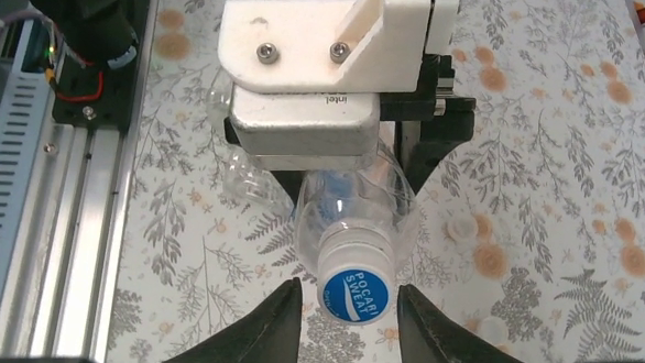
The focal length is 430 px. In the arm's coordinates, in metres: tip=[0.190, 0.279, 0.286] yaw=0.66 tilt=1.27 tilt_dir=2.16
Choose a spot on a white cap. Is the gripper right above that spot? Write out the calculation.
White cap: pixel (356, 259)
Spot straight below the gripper: (342, 301)
Error right in the image: about 0.003 m
Error up in the image: about 0.015 m
Image right, in the arm's axes = (cos(yaw), sin(yaw)) = (cos(0.66), sin(0.66)) = (0.790, 0.613)
Image up, in the arm's axes = (-sin(yaw), cos(yaw)) = (-0.613, 0.790)
Move = error right * image right + error up * image up = 0.003 * (0.790, 0.613) + 0.015 * (-0.613, 0.790) = (-0.007, 0.014) m
Target = tip + move = (0.190, 0.279) + (-0.007, 0.014) = (0.183, 0.293) m
Distance to move = sqrt((-0.007)^2 + 0.014^2) = 0.016 m
Lined up (within 0.02 m)? 0.016 < 0.02, so yes
